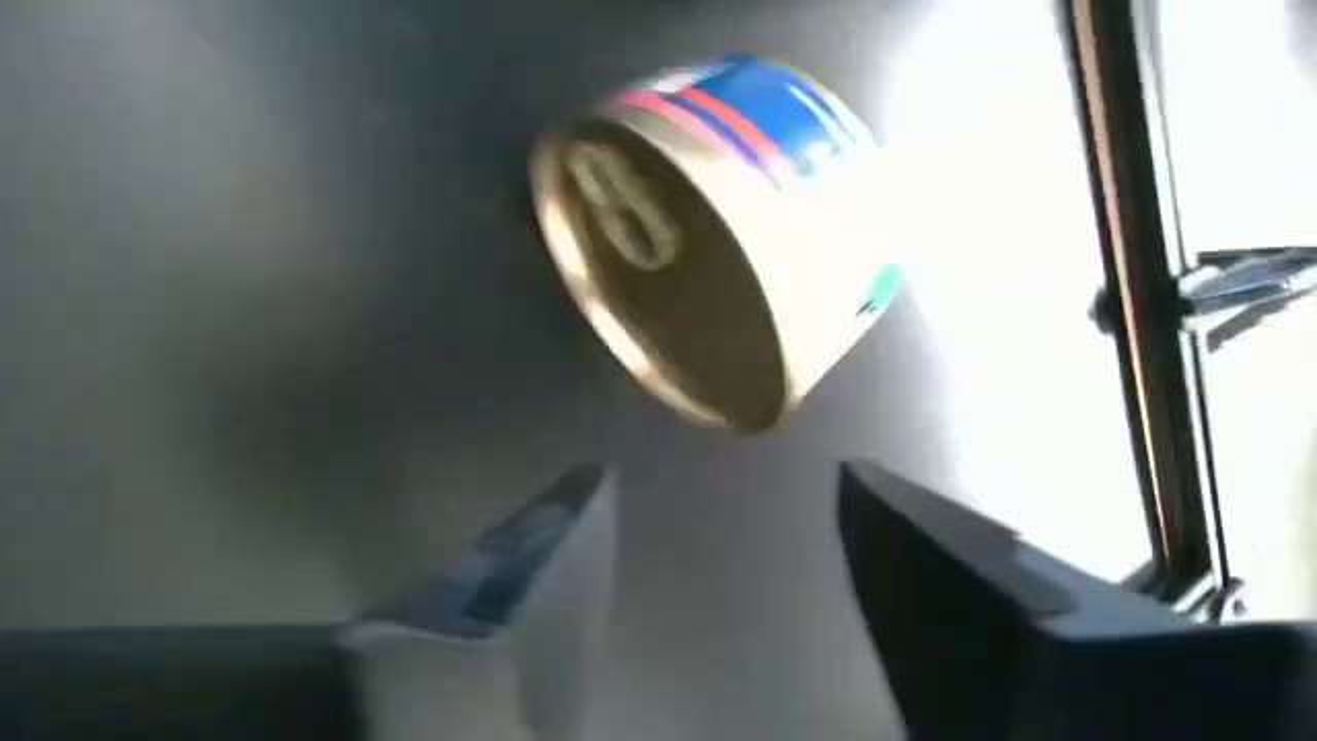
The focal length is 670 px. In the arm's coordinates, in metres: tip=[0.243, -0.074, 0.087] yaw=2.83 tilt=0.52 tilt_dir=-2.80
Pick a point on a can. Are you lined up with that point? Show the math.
Can: at (710, 188)
Going straight down, the gripper lands at: (562, 418)
Error right in the image ≈ 0.008 m
Error up in the image ≈ 0.053 m
Image right, in the arm's axes = (cos(yaw), sin(yaw)) = (cos(2.83), sin(2.83)) = (-0.952, 0.307)
Image up, in the arm's axes = (-sin(yaw), cos(yaw)) = (-0.307, -0.952)
Move = error right * image right + error up * image up = 0.008 * (-0.952, 0.307) + 0.053 * (-0.307, -0.952) = (-0.024, -0.048) m
New position = tip + move = (0.243, -0.074) + (-0.024, -0.048) = (0.219, -0.122) m
Distance to move = sqrt((-0.024)^2 + (-0.048)^2) = 0.054 m
Lined up (within 0.02 m)? 0.054 >= 0.02, so no
